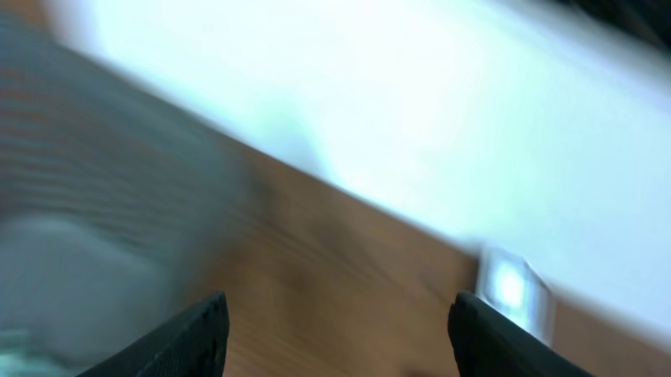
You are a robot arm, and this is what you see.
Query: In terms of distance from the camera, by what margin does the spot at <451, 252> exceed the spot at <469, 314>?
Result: Approximately 52.3 centimetres.
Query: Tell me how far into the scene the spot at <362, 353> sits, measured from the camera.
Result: Approximately 45.7 centimetres.
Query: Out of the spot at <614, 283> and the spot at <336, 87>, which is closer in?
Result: The spot at <336, 87>.
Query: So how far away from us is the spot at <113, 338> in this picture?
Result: Approximately 36.9 centimetres.
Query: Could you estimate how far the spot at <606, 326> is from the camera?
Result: Approximately 61.1 centimetres.
